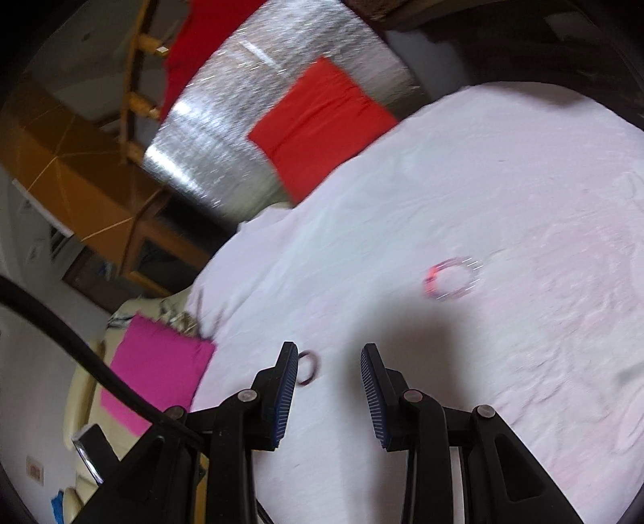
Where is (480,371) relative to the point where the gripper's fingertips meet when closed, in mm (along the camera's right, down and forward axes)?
(117, 29, 25)

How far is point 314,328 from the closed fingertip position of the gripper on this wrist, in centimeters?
20.0

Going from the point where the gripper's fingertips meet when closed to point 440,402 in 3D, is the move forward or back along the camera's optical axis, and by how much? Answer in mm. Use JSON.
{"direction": "forward", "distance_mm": 36}

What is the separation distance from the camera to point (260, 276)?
0.587 m

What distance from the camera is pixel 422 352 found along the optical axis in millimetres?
201

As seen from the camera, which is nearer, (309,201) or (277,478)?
(277,478)

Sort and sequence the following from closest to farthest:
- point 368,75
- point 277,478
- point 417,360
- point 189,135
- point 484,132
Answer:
1. point 417,360
2. point 277,478
3. point 484,132
4. point 368,75
5. point 189,135

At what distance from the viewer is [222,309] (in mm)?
667

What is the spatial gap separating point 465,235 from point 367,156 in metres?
0.358

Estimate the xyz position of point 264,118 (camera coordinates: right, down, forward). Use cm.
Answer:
(-21.6, -58.1, 70.9)

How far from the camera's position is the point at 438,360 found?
18.6 cm

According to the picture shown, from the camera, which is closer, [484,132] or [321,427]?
[321,427]

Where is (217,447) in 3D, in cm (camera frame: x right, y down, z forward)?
(-3.0, 4.5, 5.3)

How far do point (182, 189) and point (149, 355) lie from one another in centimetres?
72.8

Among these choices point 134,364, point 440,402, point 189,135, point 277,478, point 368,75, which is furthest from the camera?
point 189,135

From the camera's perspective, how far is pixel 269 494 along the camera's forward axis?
22.7 cm

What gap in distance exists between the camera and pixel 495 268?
0.604 ft

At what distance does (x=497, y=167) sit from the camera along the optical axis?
0.222 metres

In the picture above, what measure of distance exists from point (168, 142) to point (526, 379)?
47.08 inches

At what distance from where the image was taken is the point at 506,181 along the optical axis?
0.674 ft

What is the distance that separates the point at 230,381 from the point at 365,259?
35.4cm

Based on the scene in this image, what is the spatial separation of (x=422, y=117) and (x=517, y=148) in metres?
0.283

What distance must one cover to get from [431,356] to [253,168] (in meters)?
0.954

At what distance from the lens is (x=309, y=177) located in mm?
685

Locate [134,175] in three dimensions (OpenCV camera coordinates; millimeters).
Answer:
(-894, -506, 815)

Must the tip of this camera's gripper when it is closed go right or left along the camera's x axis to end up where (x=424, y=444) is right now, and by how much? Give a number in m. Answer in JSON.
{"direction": "right", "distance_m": 0.026}

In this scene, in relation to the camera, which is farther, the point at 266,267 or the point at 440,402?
the point at 266,267
